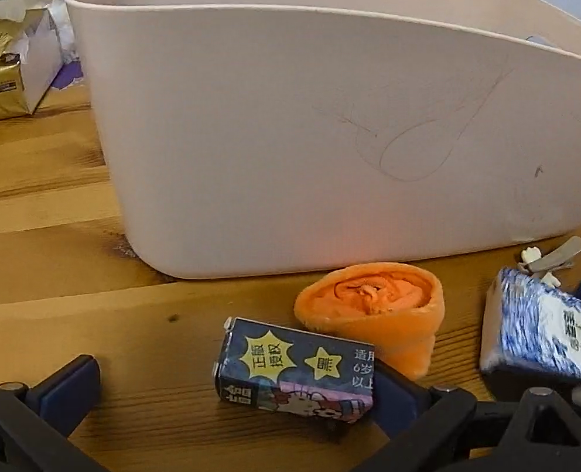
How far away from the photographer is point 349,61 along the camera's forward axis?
108 mm

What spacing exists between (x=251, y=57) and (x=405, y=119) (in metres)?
0.051

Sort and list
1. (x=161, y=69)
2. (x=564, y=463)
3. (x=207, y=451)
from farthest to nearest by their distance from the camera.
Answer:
(x=207, y=451)
(x=161, y=69)
(x=564, y=463)

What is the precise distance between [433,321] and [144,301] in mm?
115

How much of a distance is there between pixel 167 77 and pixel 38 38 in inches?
10.56

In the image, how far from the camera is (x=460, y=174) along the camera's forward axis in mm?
153

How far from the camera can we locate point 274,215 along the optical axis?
0.152m

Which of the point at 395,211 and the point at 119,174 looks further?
the point at 395,211

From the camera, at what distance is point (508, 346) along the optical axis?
5.97 inches

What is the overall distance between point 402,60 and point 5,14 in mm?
300

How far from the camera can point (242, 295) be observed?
0.181m

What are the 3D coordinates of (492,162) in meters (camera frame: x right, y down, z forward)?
(0.077, -0.028, 0.152)

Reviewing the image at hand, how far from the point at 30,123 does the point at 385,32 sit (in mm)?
271

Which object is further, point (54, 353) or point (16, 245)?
point (16, 245)

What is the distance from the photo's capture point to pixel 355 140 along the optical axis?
13.1cm

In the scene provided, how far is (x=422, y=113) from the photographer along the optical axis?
127 millimetres

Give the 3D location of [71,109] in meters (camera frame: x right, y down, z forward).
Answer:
(-0.158, -0.096, 0.285)

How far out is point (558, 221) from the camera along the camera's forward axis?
207 millimetres

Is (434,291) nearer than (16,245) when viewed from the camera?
Yes

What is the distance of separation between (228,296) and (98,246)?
68 millimetres

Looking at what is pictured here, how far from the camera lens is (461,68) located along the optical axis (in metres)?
0.115

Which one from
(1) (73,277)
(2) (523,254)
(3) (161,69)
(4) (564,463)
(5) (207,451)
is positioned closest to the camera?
(4) (564,463)

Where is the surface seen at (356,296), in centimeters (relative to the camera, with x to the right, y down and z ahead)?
(2.6, 2.3, 16.5)
